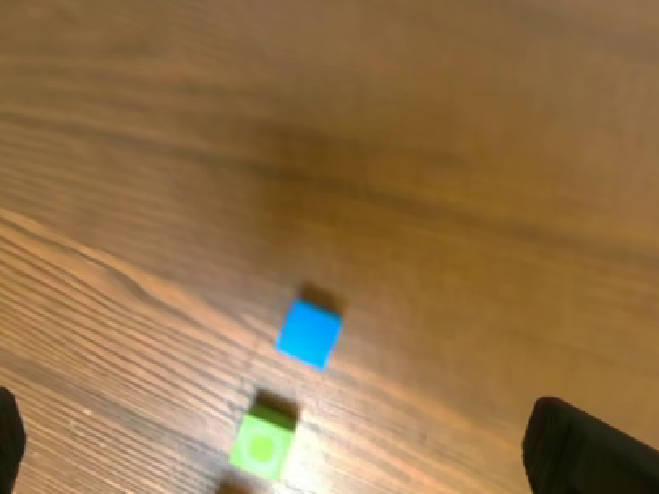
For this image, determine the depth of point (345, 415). 28.4 cm
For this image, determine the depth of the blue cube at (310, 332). 26.2 cm
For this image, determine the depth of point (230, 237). 29.3 cm
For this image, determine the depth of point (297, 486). 28.0 cm
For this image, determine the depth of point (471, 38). 30.3 cm
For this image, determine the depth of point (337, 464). 28.1 cm
